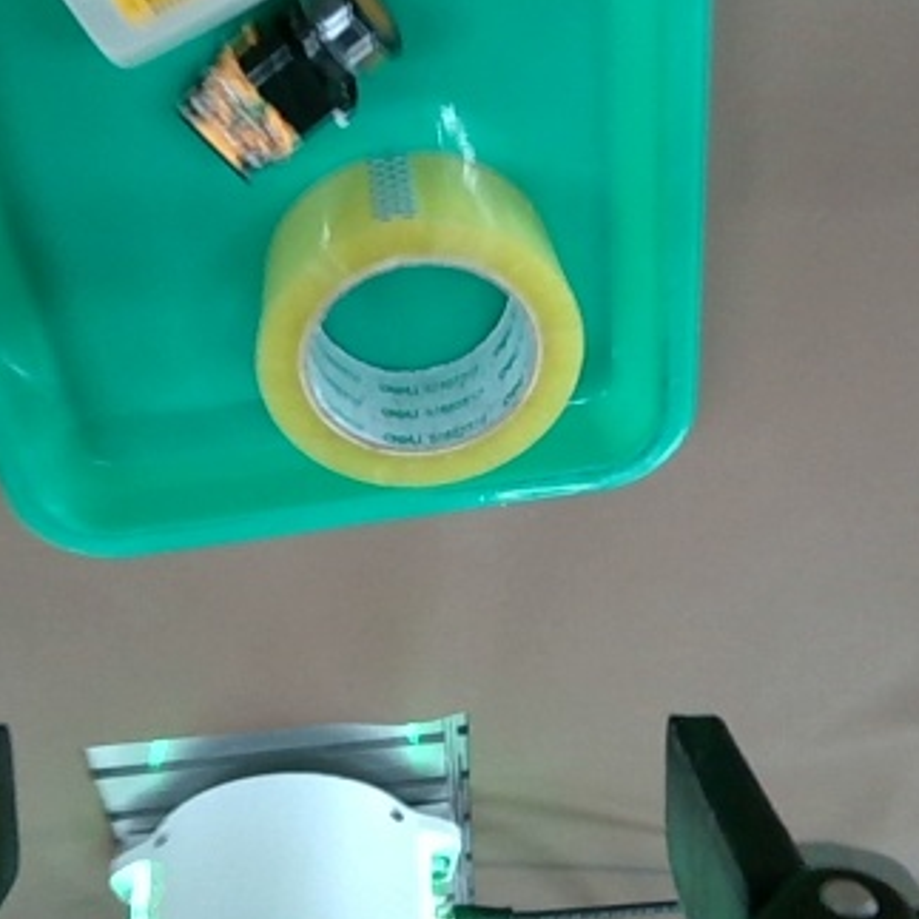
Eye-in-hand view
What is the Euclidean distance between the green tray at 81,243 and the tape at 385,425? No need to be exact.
13 cm

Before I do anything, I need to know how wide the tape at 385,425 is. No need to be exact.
10 cm

